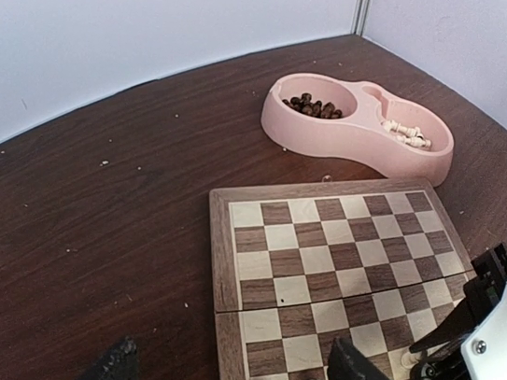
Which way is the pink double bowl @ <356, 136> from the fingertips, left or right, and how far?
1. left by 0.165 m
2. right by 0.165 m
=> 2
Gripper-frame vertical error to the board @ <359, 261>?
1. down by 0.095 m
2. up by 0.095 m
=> 1
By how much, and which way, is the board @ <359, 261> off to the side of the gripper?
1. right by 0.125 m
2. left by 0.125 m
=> 1
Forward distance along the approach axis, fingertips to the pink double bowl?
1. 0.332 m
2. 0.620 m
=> 1
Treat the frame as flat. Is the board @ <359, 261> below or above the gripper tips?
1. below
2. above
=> 2
